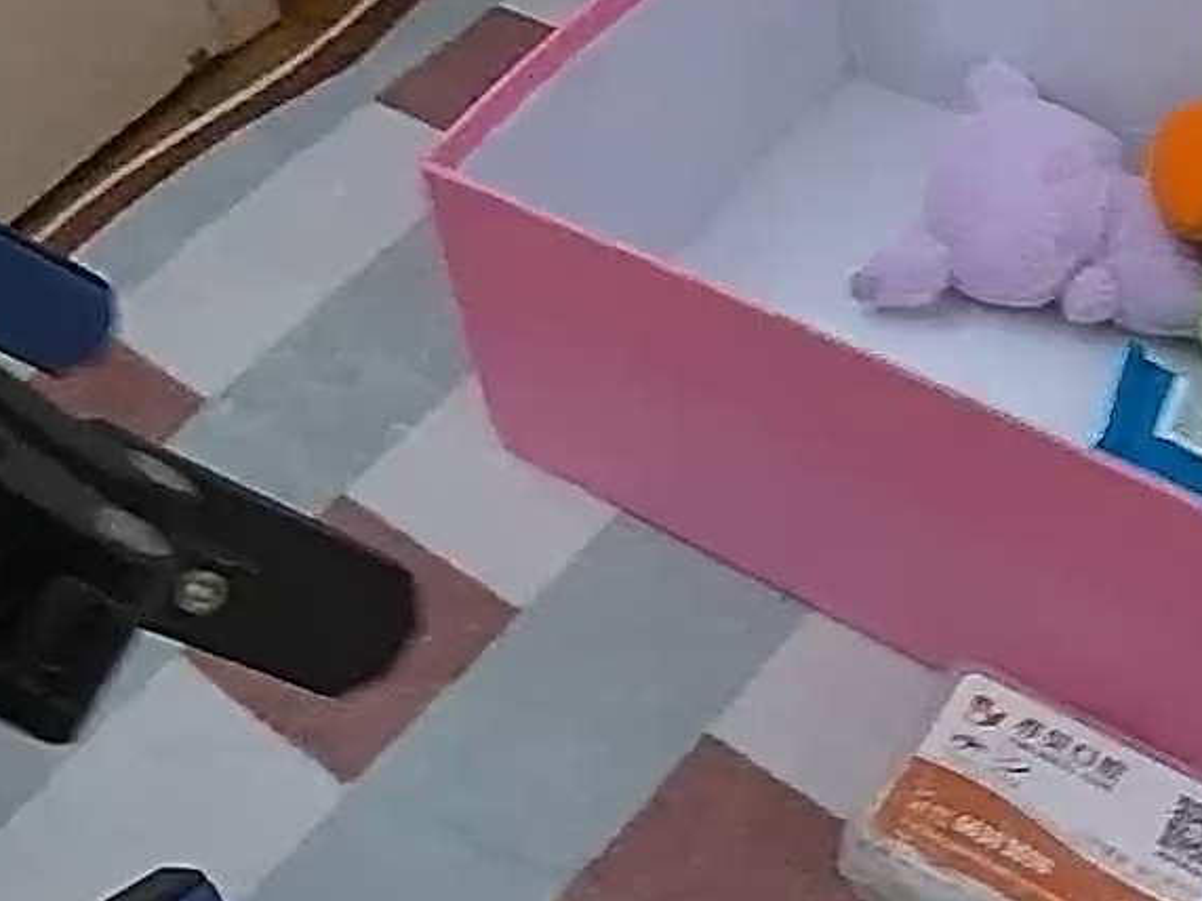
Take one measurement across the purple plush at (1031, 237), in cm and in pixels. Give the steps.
True size ≈ 9.2 cm
Endpoints: (928, 179), (1190, 328)
Apparent size = √((1190 - 928)² + (328 - 179)²) = 301 px
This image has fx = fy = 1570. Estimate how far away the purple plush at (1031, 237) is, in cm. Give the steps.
Distance = focal length × true size / apparent size = 1570 × 9.2 / 301 = 48.0 cm
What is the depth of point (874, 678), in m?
0.41
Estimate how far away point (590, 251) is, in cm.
35.7
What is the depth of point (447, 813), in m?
0.39
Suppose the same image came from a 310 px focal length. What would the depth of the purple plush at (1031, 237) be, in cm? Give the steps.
Distance = focal length × true size / apparent size = 310 × 9.2 / 301 = 9.5 cm
